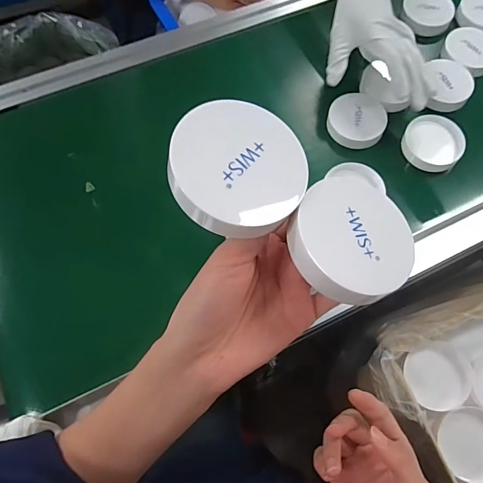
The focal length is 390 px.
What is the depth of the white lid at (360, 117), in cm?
52.2
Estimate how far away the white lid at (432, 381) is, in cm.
44.8
